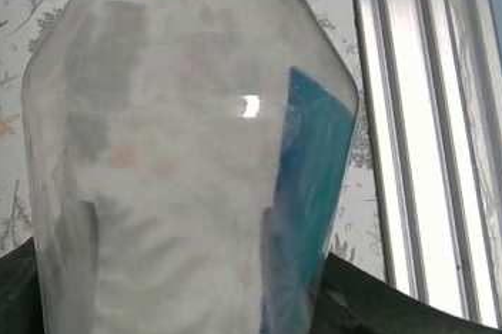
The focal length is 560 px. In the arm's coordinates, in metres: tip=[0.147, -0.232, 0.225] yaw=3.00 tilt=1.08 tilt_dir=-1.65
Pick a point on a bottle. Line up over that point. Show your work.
Bottle: pixel (190, 94)
Where the gripper would land: (178, 217)
Gap right in the image ≈ 0.011 m
Gap up in the image ≈ 0.011 m
Image right, in the arm's axes = (cos(yaw), sin(yaw)) = (cos(3.00), sin(3.00)) = (-0.990, 0.141)
Image up, in the arm's axes = (-sin(yaw), cos(yaw)) = (-0.141, -0.990)
Move = gap right × image right + gap up × image up = 0.011 × (-0.990, 0.141) + 0.011 × (-0.141, -0.990) = (-0.012, -0.009) m
Target = tip + move = (0.147, -0.232) + (-0.012, -0.009) = (0.135, -0.241) m
Distance to move = √((-0.012)² + (-0.009)²) = 0.015 m
Lined up already (within 0.02 m)? 0.015 < 0.02, so yes
